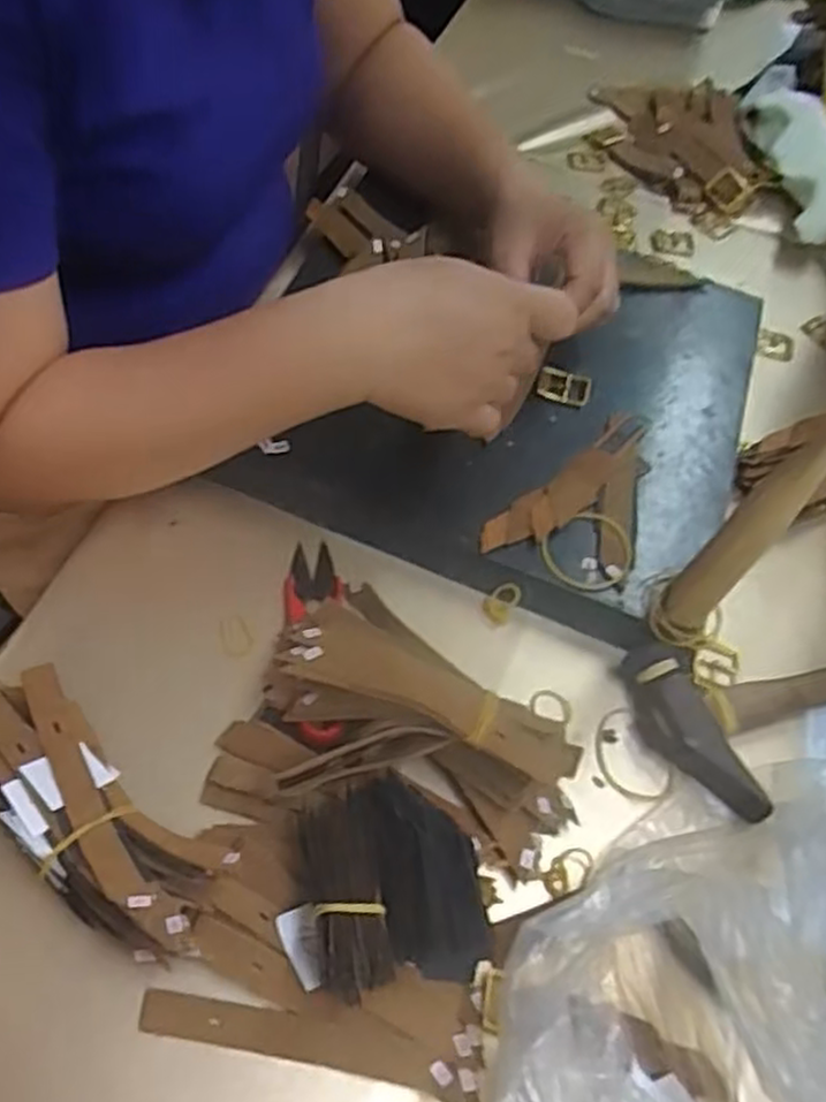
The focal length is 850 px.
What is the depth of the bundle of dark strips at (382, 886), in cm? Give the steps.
Endpoints: (379, 776), (379, 984)
Actual span ≈ 8.8 cm
Apparent span = 984 - 776 = 208 px
Distance = focal length · actual span / apparent span = 850 · 8.8 / 208 = 36.0 cm
